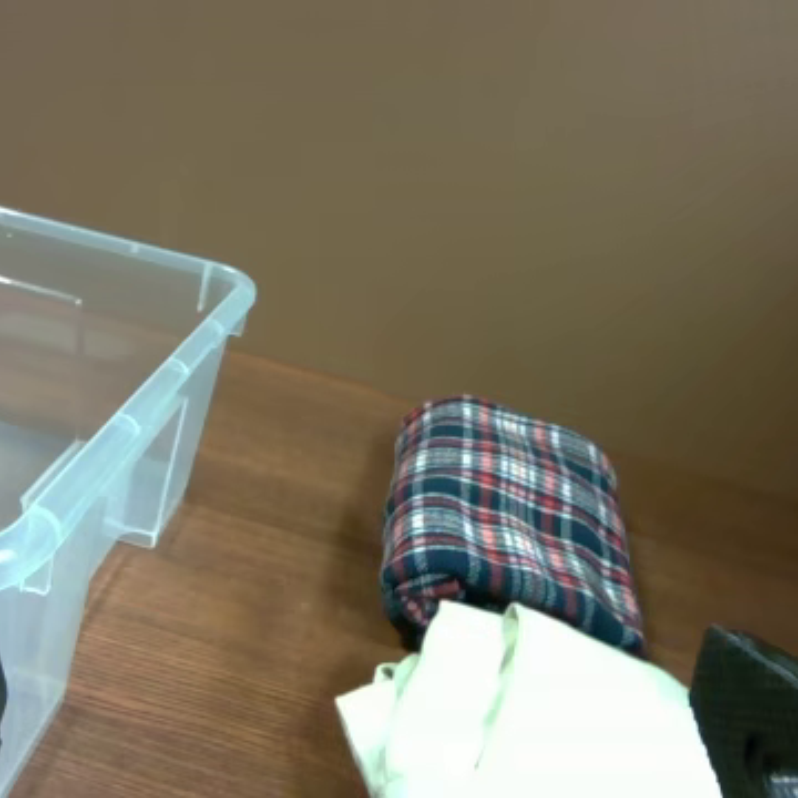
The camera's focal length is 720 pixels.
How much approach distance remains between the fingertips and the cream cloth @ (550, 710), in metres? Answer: Around 0.125 metres to go.
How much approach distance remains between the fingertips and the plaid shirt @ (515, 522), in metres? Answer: Around 0.264 metres to go.
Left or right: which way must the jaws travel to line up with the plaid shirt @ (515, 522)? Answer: Pretty sure it's right.
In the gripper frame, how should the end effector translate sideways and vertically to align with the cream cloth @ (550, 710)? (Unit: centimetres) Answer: Move 6.9 centimetres right and 14.9 centimetres down.
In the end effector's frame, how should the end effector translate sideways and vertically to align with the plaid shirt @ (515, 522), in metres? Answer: Go 0.081 metres right and 0.158 metres down.
